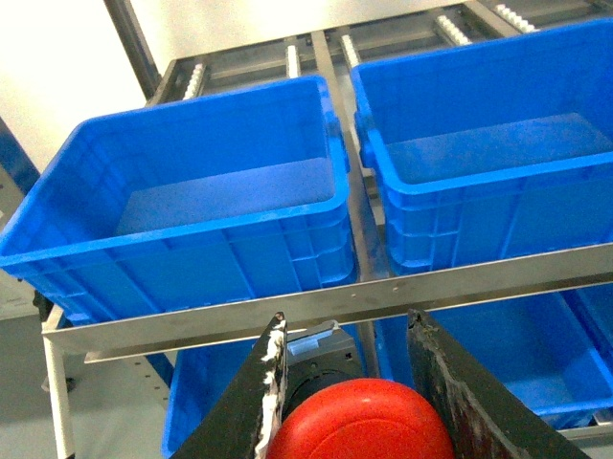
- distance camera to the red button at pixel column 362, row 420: 0.07 metres
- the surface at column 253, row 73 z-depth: 1.17 metres
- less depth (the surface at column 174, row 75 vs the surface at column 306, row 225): The surface at column 306, row 225
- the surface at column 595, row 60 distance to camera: 0.62 metres
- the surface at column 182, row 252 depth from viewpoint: 0.44 metres
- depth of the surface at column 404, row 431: 0.07 metres
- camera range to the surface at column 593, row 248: 0.47 metres
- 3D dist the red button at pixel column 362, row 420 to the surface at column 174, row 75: 1.22 metres
